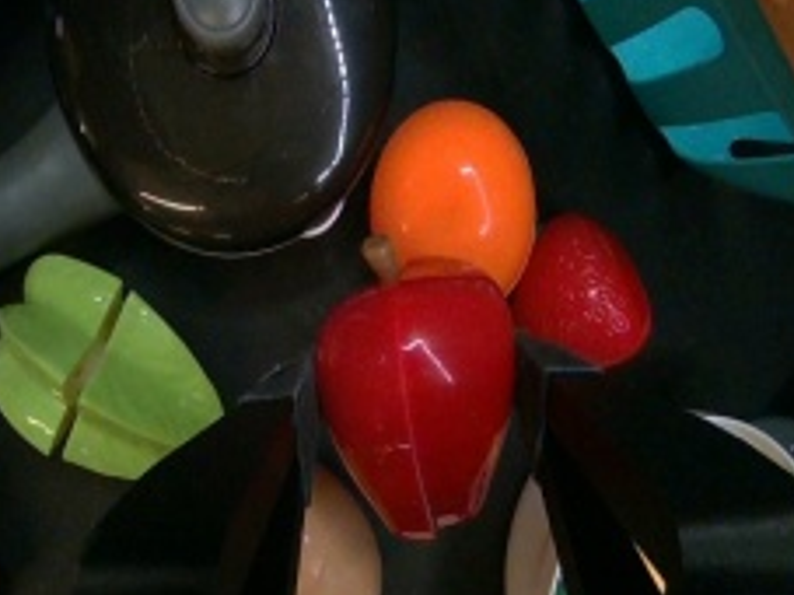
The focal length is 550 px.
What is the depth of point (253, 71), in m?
0.180
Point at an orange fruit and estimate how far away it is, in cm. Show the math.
Location: (452, 180)
Opposite edges: (375, 171), (535, 208)
Apparent size = √((535 - 375)² + (208 - 171)²) = 164 px
True size ≈ 5.8 cm
Depth = focal length × true size / apparent size = 550 × 5.8 / 164 = 19.5 cm
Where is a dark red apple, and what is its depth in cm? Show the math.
Location: (414, 372)
Opposite edges: (323, 400), (512, 400)
Apparent size = 512 - 323 = 189 px
True size ≈ 4.4 cm
Depth = focal length × true size / apparent size = 550 × 4.4 / 189 = 12.8 cm
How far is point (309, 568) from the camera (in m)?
0.190
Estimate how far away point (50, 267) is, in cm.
18.5
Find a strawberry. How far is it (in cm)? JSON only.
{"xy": [578, 292], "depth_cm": 20.2}
